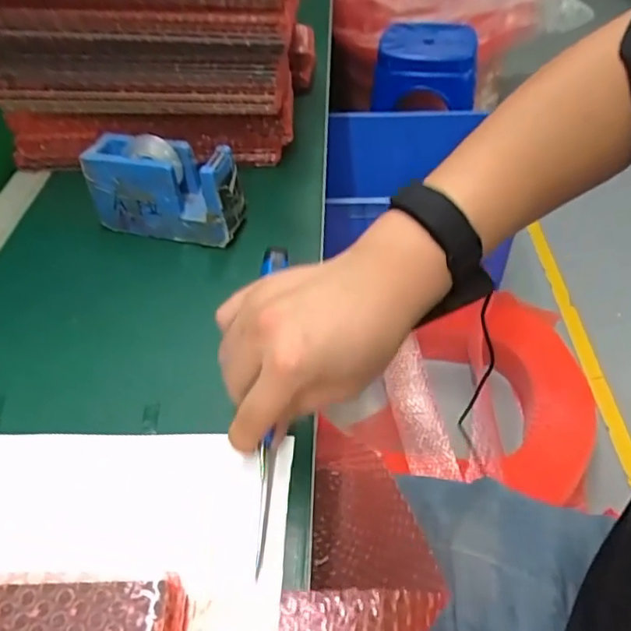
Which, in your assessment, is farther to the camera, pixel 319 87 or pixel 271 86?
pixel 319 87

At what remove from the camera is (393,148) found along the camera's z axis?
59.93 inches

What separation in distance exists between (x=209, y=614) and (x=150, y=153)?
0.370 meters

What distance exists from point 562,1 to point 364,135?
3.945 feet

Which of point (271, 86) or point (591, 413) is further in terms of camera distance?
point (591, 413)

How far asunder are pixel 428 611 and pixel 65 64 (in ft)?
1.818

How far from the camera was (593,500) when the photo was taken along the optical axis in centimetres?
108.2

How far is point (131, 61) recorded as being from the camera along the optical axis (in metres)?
0.528

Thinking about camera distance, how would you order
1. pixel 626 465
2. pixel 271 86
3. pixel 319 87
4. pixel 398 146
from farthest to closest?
pixel 398 146
pixel 626 465
pixel 319 87
pixel 271 86

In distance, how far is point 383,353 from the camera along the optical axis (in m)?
0.317

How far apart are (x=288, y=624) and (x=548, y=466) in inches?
34.71

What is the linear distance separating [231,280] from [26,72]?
0.303 meters

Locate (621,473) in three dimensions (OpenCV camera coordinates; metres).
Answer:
(0.621, 0.320, 1.131)

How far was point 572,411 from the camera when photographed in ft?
3.942

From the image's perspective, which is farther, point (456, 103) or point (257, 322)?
point (456, 103)

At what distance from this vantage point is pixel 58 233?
0.567 metres

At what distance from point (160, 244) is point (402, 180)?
1231 mm

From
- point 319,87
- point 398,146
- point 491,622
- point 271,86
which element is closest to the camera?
point 491,622

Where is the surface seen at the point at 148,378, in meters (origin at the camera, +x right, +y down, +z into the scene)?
(-0.122, 0.046, 0.407)

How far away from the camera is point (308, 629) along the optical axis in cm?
28.6

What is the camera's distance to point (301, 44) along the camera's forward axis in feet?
2.353

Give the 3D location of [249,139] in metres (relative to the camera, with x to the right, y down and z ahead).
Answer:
(-0.070, -0.187, 0.591)

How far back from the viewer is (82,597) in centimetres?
27.9
